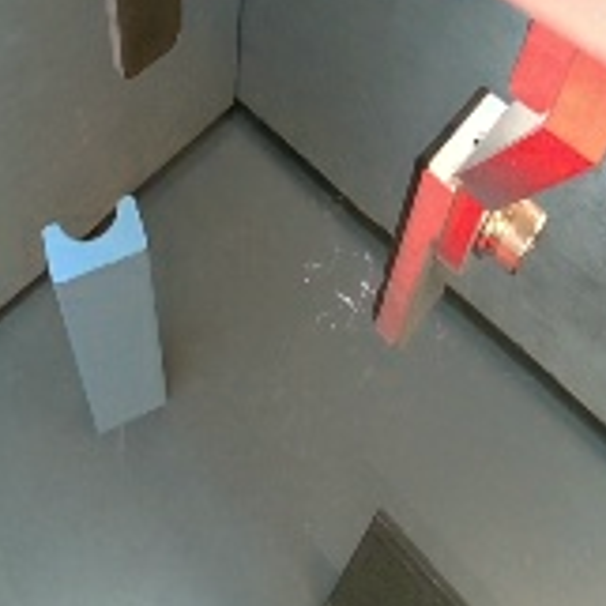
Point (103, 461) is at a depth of 29.0 cm.
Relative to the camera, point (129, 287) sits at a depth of 23.7 cm.
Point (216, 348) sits 32.6 cm from the camera.
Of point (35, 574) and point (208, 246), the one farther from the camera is point (208, 246).
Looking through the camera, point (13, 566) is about 26.3 cm away.
